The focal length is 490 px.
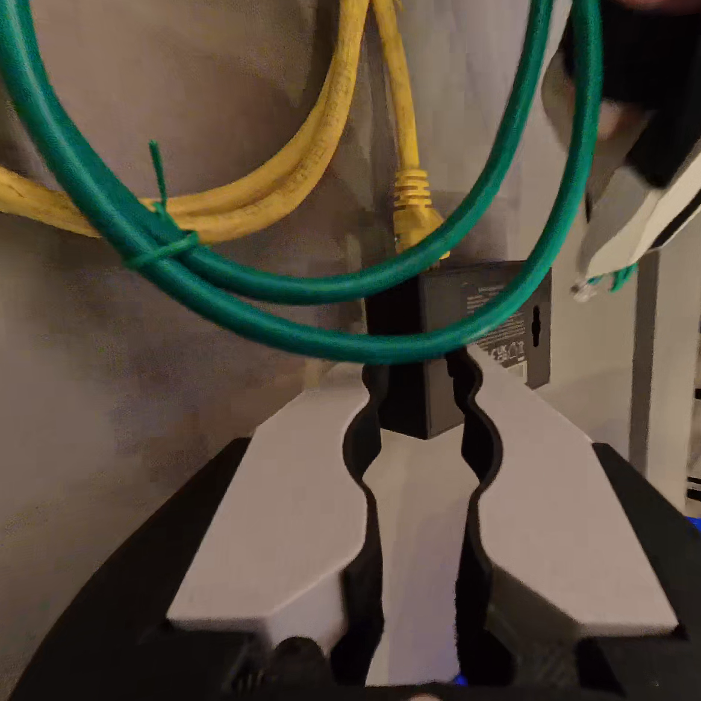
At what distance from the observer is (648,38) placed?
0.110m

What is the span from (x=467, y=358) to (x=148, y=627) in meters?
0.085

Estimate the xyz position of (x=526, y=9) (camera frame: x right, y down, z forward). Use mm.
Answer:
(75, -138, 205)

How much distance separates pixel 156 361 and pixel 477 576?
8.9cm

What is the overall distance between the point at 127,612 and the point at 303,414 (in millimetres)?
47

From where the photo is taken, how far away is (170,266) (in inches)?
3.66

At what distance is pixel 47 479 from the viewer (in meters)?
0.111

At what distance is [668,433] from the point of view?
413mm

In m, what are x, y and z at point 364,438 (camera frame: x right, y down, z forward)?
(0.004, 0.020, 0.102)

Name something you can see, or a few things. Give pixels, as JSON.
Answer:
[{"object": "switch", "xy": [442, 388]}]

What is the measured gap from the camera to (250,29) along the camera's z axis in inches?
5.24

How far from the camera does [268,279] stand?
10.2 cm

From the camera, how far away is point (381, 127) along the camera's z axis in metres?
0.162

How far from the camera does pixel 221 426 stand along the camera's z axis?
0.441ft
